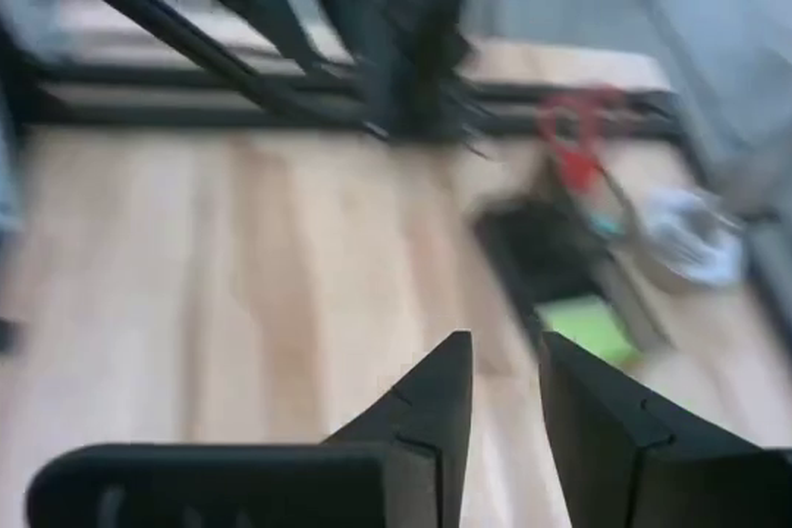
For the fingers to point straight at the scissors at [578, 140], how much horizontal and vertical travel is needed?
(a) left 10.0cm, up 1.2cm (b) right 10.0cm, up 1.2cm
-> (b)
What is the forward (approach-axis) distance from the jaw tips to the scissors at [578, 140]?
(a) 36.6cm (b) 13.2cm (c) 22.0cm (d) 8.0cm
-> (a)
